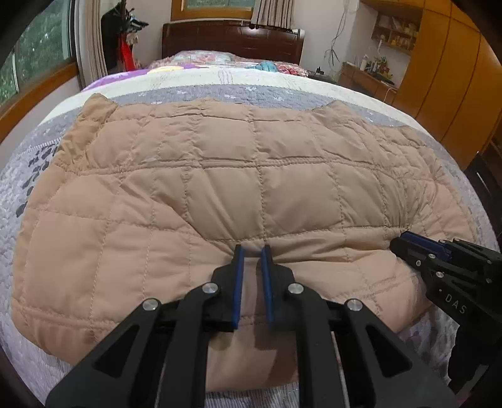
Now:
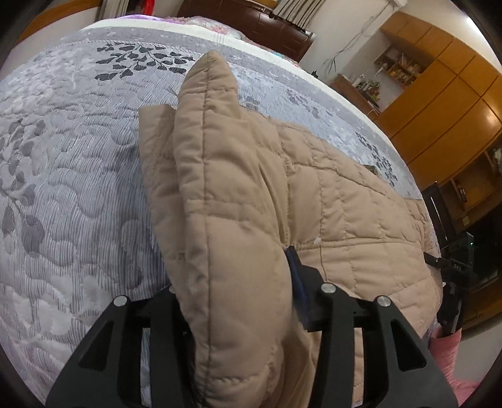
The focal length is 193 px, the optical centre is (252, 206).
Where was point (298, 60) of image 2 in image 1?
[298, 62]
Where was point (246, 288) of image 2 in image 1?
out of view
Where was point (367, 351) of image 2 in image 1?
on the gripper
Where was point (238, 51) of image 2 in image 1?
[163, 93]
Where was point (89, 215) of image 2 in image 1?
out of view
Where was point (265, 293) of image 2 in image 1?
out of view
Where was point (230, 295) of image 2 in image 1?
out of view
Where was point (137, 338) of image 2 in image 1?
on the gripper
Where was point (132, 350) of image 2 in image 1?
on the gripper
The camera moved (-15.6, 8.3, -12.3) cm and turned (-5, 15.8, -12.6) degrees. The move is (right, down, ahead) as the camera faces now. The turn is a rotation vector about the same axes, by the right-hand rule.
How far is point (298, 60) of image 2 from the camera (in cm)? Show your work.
Same point in image 1: (298, 62)
Lens distortion: too large to triangulate
Estimated depth ≈ 210.7 cm
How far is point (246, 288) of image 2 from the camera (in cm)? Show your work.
Same point in image 1: out of view, so can't triangulate
Estimated depth ≈ 6.2 cm
